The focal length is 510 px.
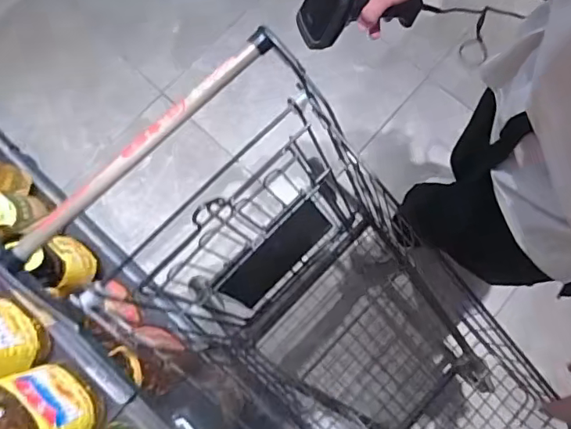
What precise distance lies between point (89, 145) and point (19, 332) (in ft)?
2.485

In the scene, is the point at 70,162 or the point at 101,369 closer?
the point at 101,369

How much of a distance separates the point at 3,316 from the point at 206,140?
0.699m

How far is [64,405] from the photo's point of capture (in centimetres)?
89.2

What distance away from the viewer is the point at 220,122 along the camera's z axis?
4.902ft

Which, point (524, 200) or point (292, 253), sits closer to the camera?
point (524, 200)

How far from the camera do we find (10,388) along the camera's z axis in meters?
0.867

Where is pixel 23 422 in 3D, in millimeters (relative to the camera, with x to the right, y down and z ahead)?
(-361, 283, 838)

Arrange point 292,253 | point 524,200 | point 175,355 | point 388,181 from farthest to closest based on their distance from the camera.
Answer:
point 388,181, point 175,355, point 292,253, point 524,200

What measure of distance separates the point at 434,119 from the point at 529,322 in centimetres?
62.8

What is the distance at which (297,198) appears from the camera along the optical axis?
87.6 cm

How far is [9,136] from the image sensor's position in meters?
1.508

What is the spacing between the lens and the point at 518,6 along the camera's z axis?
4.725ft

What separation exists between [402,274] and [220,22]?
1.033 metres

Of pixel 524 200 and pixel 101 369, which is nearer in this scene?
pixel 524 200

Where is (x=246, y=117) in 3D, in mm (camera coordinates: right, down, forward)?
(-107, -297, 1513)

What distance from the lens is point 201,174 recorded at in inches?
59.14

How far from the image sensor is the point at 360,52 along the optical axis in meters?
1.470

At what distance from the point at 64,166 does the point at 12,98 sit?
0.772ft

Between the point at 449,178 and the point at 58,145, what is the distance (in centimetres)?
112.3

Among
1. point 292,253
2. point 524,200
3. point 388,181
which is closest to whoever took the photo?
point 524,200

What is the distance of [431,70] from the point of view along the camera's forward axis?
4.842 ft

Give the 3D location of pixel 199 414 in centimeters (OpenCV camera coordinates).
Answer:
(-16.8, 40.6, 118.2)
